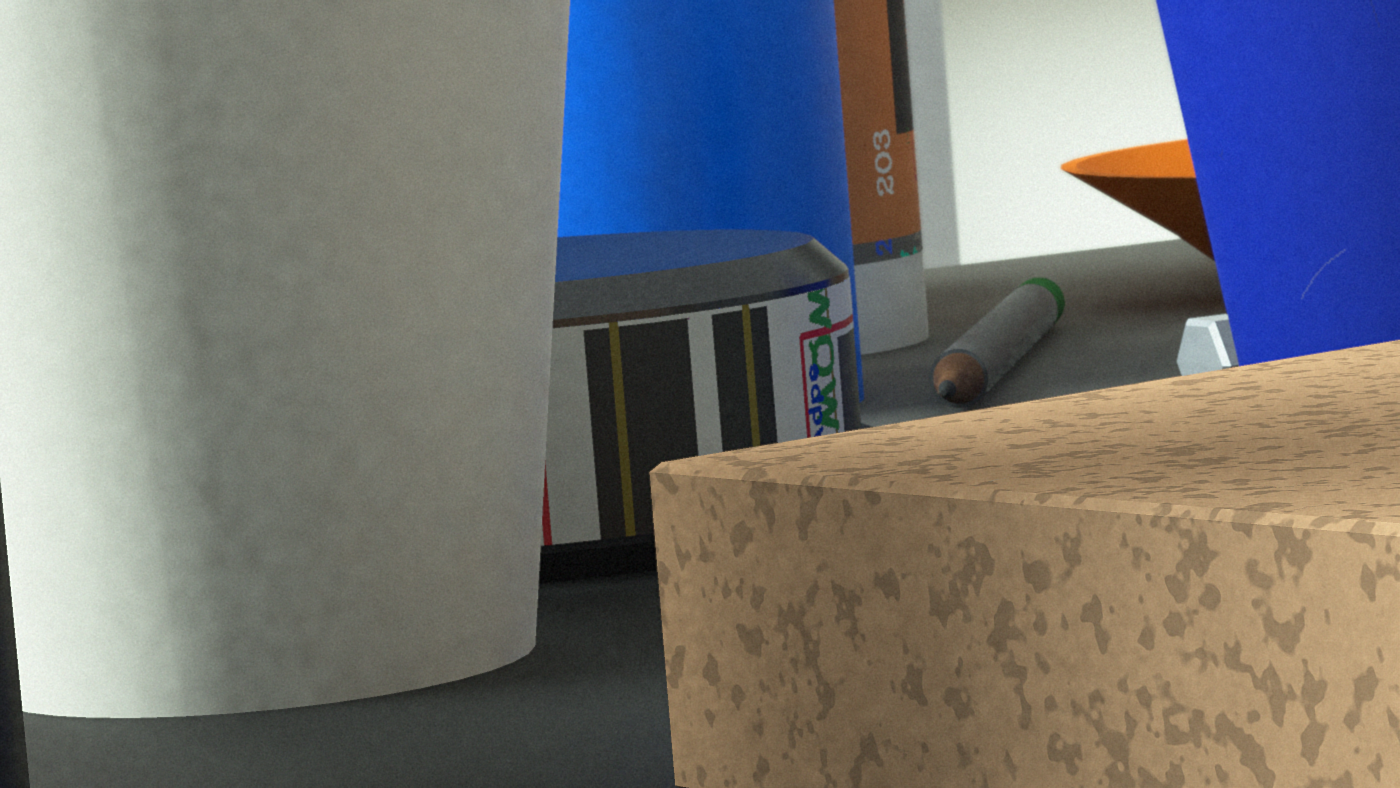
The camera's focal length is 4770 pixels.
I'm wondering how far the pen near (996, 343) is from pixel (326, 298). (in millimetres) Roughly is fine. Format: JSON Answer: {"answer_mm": 267}
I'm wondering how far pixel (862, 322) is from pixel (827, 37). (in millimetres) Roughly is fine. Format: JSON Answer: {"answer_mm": 92}
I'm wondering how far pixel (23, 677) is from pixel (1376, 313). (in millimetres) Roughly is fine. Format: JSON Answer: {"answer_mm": 192}
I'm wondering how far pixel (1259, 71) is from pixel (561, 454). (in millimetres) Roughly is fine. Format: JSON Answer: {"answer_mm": 110}
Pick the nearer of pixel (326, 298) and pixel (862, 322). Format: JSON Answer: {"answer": "pixel (326, 298)"}
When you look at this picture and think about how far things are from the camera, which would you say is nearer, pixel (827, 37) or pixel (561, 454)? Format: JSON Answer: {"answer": "pixel (561, 454)"}
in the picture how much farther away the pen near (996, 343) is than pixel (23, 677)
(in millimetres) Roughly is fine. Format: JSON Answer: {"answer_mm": 236}
